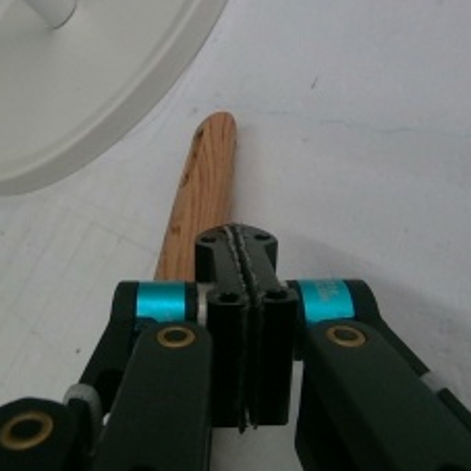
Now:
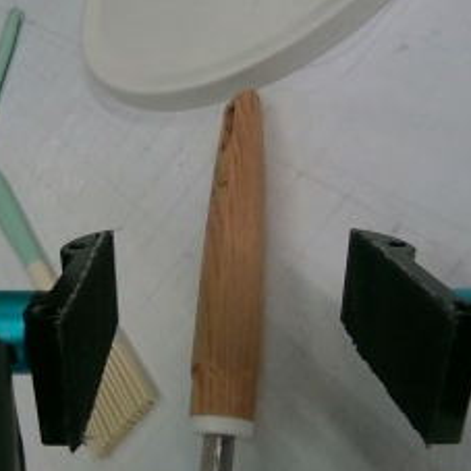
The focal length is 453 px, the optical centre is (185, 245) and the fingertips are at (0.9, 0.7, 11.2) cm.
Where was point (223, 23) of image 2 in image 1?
[54, 107]
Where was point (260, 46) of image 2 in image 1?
[80, 125]
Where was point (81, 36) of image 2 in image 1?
out of view
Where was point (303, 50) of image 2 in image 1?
[117, 124]
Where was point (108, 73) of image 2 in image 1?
out of view
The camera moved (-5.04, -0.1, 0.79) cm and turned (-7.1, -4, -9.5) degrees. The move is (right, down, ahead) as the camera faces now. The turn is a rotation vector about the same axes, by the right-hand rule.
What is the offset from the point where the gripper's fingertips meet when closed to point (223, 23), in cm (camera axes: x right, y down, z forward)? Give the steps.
In image 1: (54, 107)
Lens distortion: small
Without the rotation = (54, 107) rotated by (7.1, 4, 9.5) degrees = (112, 28)
Parallax in x = 112 - 223 = -111 px
Pixels from centre = 112 - 185 = -73 px
Depth = (focal length · move right - pixels from centre · move ahead) / parallax = (453 · (-5.04) - (-73) · 0.79) / (-111) = (-2283.12 - (-57.67)) / (-111) = -2225.45 / (-111) = 20.0 cm
Right of the camera = (x - centre x) · depth / focal length = (223 - 185) · 20.0 / 453 = 1.7 cm
Down from the camera = (y - centre y) · depth / focal length = (23 - 245) · 20.0 / 453 = -9.8 cm
From the fingertips = (right, down, depth) - fingertips = (1.7, -9.8, 20.0) - (0.9, 0.7, 11.2) = (0.8, -10.5, 8.8) cm
Would closing now pinch that exact spot? no
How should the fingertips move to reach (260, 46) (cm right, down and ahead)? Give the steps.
In image 1: (80, 125)
Lens distortion: small
Without the rotation = (80, 125) rotated by (7.1, 4, 9.5) degrees = (135, 51)
Parallax in x = 135 - 260 = -125 px
Pixels from centre = 135 - 185 = -50 px
Depth = (focal length · move right - pixels from centre · move ahead) / parallax = (453 · (-5.04) - (-50) · 0.79) / (-125) = (-2283.12 - (-39.5)) / (-125) = -2243.62 / (-125) = 17.9 cm
Right of the camera = (x - centre x) · depth / focal length = (260 - 185) · 17.9 / 453 = 3.0 cm
Down from the camera = (y - centre y) · depth / focal length = (46 - 245) · 17.9 / 453 = -7.9 cm
From the fingertips = (right, down, depth) - fingertips = (3.0, -7.9, 17.9) - (0.9, 0.7, 11.2) = (2.1, -8.6, 6.7) cm
Would closing now pinch that exact spot? no
